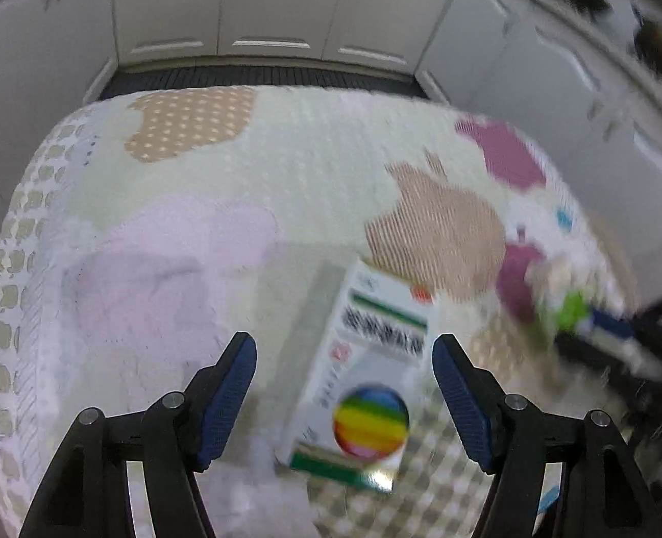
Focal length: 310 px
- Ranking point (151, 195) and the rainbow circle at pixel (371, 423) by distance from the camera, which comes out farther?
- Point (151, 195) is further.
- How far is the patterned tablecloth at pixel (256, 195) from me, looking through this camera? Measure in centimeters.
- The patterned tablecloth at pixel (256, 195) sits about 20.0 centimeters away.
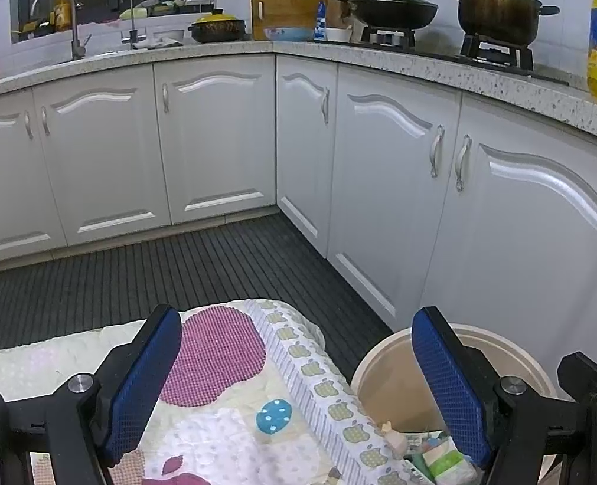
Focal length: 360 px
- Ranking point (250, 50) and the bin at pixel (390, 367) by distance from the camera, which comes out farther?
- Point (250, 50) is further.
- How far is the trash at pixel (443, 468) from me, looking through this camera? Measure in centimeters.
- The trash at pixel (443, 468) sits about 40.7 centimeters away.
